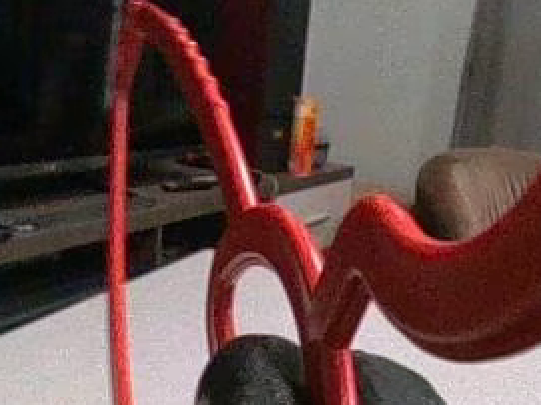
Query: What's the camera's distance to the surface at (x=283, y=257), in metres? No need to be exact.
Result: 0.09
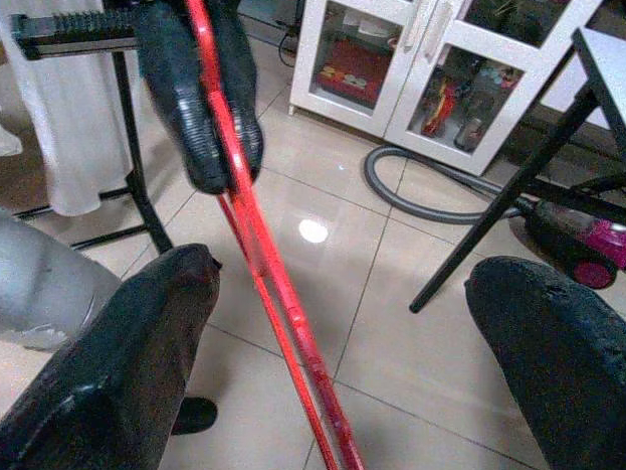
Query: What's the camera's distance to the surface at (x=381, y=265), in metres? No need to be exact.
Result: 1.06
